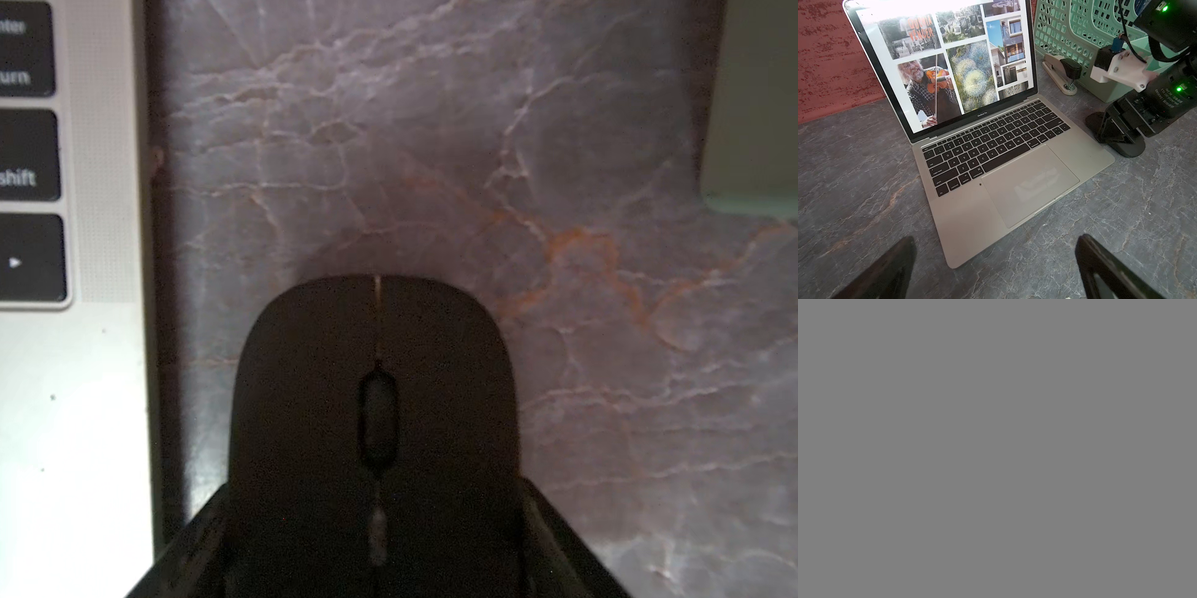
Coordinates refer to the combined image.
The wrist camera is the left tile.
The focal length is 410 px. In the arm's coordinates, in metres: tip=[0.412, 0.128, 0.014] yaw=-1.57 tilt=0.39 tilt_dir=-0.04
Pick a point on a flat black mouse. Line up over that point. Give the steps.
Flat black mouse: at (375, 356)
Going straight down, the gripper lands at: (372, 504)
Gap right in the picture ≈ 0.000 m
Gap up in the picture ≈ 0.037 m
Picture right, in the arm's axes = (cos(yaw), sin(yaw)) = (cos(-1.57), sin(-1.57)) = (0.001, -1.000)
Picture up, in the arm's axes = (-sin(yaw), cos(yaw)) = (1.000, 0.001)
Move = gap right × picture right + gap up × picture up = 0.000 × (0.001, -1.000) + 0.037 × (1.000, 0.001) = (0.037, 0.000) m
New position = tip + move = (0.412, 0.128) + (0.037, 0.000) = (0.449, 0.128) m
Distance to move = √(0.037² + 0.000²) = 0.037 m
Already lined up (within 0.02 m)? 0.037 ≥ 0.02, so no
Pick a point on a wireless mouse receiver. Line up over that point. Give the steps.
Wireless mouse receiver: at (157, 158)
Going straight down, the gripper lands at: (372, 504)
Gap right in the picture ≈ -0.048 m
Gap up in the picture ≈ 0.073 m
Picture right, in the arm's axes = (cos(yaw), sin(yaw)) = (cos(-1.57), sin(-1.57)) = (0.001, -1.000)
Picture up, in the arm's axes = (-sin(yaw), cos(yaw)) = (1.000, 0.001)
Move = gap right × picture right + gap up × picture up = -0.048 × (0.001, -1.000) + 0.073 × (1.000, 0.001) = (0.073, 0.048) m
New position = tip + move = (0.412, 0.128) + (0.073, 0.048) = (0.485, 0.176) m
Distance to move = √(0.073² + 0.048²) = 0.087 m
Already lined up (within 0.02 m)? 0.087 ≥ 0.02, so no
